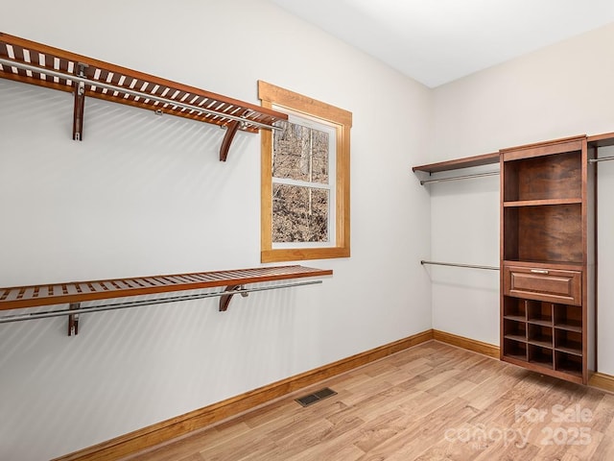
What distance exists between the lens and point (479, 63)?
3.07 meters

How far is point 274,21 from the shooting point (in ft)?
7.50

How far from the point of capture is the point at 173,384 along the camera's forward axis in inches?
73.0

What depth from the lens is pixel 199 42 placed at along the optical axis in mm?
1937

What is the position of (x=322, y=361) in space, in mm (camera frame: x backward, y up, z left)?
(-2566, -996, -120)

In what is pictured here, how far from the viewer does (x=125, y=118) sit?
5.57 feet

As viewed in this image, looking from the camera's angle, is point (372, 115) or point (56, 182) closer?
point (56, 182)

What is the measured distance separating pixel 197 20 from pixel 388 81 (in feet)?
6.03

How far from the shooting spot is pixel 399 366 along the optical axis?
2.85 meters

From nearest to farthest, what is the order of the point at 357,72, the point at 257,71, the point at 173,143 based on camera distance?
the point at 173,143
the point at 257,71
the point at 357,72

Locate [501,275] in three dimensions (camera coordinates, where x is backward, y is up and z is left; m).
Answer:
(-2.66, -0.35, -1.53)

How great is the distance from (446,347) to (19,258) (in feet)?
11.1

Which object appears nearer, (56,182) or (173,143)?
(56,182)

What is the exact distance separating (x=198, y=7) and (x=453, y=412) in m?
2.87

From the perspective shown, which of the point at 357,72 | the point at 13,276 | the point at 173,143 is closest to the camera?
the point at 13,276

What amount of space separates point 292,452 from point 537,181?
2.71 metres

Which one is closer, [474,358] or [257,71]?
[257,71]

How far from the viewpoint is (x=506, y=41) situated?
8.91 feet

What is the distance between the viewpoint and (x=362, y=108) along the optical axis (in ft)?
9.47

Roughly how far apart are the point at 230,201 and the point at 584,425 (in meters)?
2.47

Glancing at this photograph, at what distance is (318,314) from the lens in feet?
8.32

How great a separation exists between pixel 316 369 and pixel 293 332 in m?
0.38

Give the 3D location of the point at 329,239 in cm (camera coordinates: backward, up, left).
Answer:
(-273, -7, -18)
